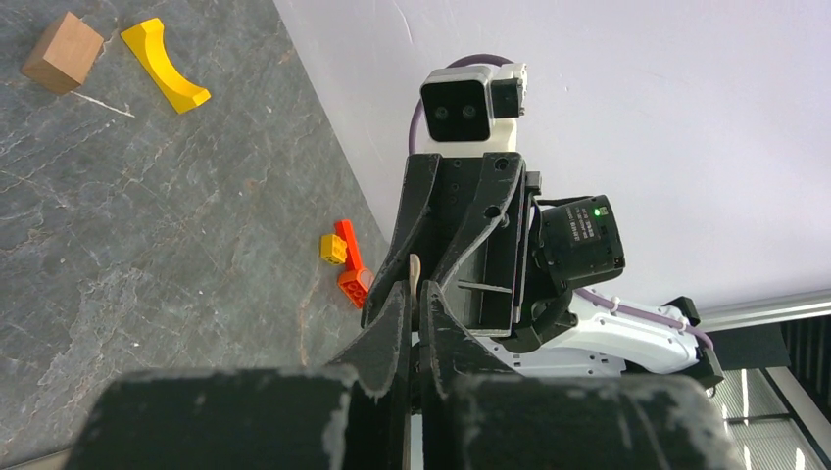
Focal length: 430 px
The brown block — how long is it (mm)? Answer: about 53 mm
